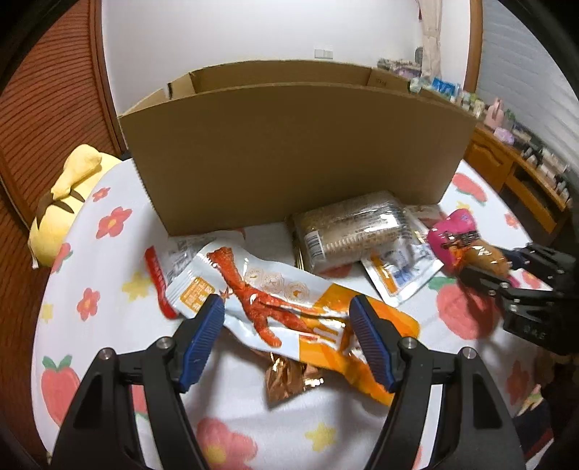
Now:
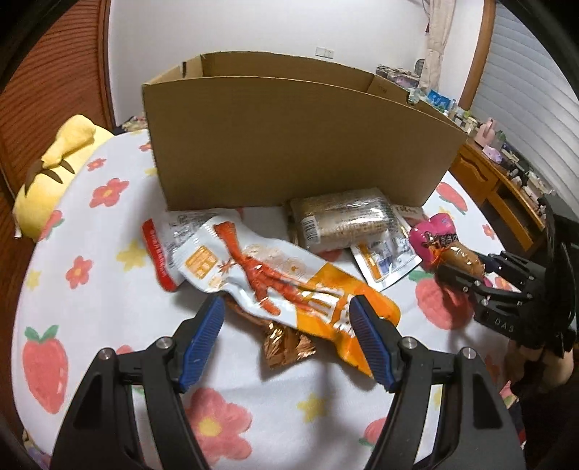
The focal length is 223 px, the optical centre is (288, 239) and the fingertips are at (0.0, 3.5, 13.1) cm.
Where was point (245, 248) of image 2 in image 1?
[244, 274]
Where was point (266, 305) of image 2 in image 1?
[266, 337]
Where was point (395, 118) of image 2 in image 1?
[399, 111]
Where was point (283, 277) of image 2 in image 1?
[283, 305]
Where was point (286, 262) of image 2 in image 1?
[287, 287]
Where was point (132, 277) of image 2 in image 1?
[136, 307]
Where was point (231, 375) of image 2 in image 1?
[236, 405]
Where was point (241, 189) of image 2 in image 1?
[240, 209]
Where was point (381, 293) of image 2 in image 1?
[397, 308]
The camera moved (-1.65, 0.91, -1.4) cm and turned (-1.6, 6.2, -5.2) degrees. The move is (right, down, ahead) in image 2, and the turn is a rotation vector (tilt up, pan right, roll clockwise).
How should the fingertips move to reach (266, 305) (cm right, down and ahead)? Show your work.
Same point in image 1: (266, 337)
Lens distortion: small
With the camera's turn undone = (266, 337) rotated by (1.6, -6.2, 5.2) degrees = (233, 328)
Disparity in x = 233 - 266 = -33 px
Pixels from centre = 233 - 288 = -55 px
Depth = (focal length * move right - pixels from centre * move ahead) / disparity = (223 * (-1.65) - (-55) * (-1.4)) / (-33) = (-367.95 - 77) / (-33) = -444.95 / (-33) = 13.5 cm
Right of the camera ≈ -1.4 cm
Down from the camera ≈ 4.2 cm
Offset = (right, down, depth) - fingertips = (-1.4, 4.2, 13.5) - (0.0, 3.5, 13.1) = (-1.4, 0.7, 0.4) cm
Between the fingers? yes
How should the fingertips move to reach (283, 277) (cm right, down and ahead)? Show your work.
Same point in image 1: (283, 305)
Lens distortion: small
With the camera's turn undone = (283, 305) rotated by (1.6, -6.2, 5.2) degrees = (253, 297)
Disparity in x = 253 - 283 = -30 px
Pixels from centre = 253 - 288 = -35 px
Depth = (focal length * move right - pixels from centre * move ahead) / disparity = (223 * (-1.65) - (-35) * (-1.4)) / (-30) = (-367.95 - 49) / (-30) = -416.95 / (-30) = 13.9 cm
Right of the camera = (x - centre x) * depth / focal length = (283 - 288) * 13.9 / 223 = -0.3 cm
Down from the camera = (y - centre y) * depth / focal length = (277 - 239) * 13.9 / 223 = 2.4 cm
Offset = (right, down, depth) - fingertips = (-0.3, 2.4, 13.9) - (0.0, 3.5, 13.1) = (-0.3, -1.1, 0.8) cm
Between the fingers? maybe
